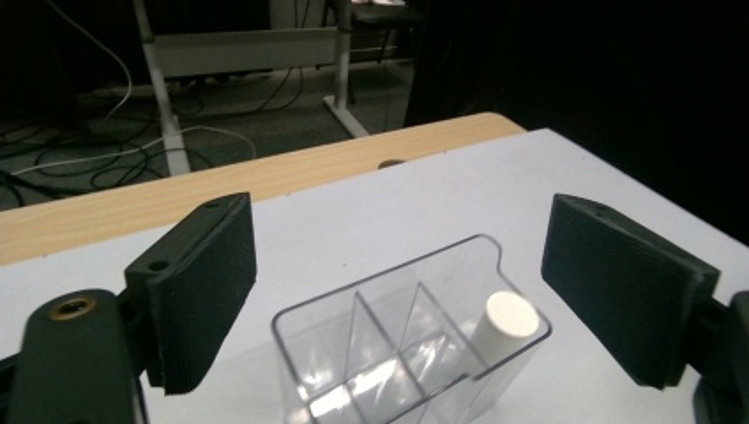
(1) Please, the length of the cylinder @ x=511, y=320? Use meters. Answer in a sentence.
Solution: Measured along its longest side, the cylinder @ x=511, y=320 is about 0.036 m.
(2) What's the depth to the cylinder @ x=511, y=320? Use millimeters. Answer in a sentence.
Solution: The estimated depth of the cylinder @ x=511, y=320 from the camera is 192 mm.
